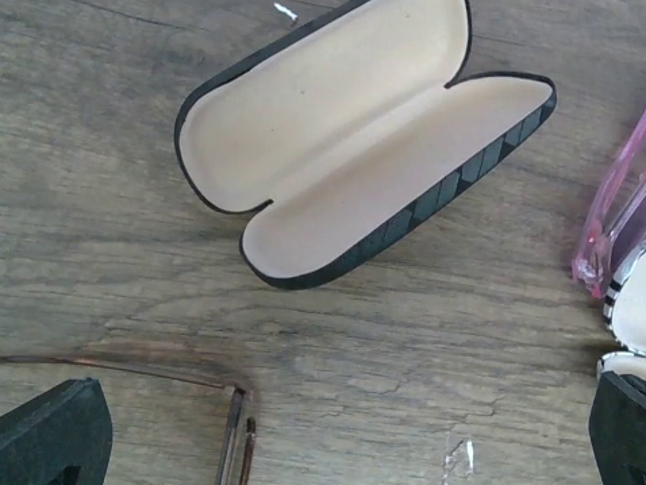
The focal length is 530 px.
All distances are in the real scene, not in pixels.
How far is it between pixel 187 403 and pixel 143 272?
5.8 centimetres

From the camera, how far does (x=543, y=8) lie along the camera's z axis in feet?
0.986

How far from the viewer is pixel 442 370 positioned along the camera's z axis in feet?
0.780

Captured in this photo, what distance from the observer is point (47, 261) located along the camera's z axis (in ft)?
0.748

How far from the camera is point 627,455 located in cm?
8.3

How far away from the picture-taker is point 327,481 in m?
0.220

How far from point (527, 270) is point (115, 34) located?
0.766 ft

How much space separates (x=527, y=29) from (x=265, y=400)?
0.811ft

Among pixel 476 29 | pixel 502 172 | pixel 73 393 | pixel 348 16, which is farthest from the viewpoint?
pixel 476 29

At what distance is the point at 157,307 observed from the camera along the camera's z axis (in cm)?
22.9

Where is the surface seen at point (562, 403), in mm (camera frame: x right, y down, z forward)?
(110, 74, 241)

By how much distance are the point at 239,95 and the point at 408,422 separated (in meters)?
0.155

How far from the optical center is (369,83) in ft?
0.834

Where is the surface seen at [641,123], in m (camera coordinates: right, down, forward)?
(0.175, -0.065, 0.278)

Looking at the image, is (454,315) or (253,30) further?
(253,30)

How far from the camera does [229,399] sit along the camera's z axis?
8.79 inches

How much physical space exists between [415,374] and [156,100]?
17.6 cm

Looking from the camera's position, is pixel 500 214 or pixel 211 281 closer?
pixel 211 281

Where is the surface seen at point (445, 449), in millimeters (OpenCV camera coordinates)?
(53, 89, 229)

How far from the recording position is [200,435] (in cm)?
21.8

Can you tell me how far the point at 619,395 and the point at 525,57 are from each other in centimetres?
25.1

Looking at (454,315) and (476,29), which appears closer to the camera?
(454,315)

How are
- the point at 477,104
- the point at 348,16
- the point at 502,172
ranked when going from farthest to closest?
the point at 502,172, the point at 477,104, the point at 348,16
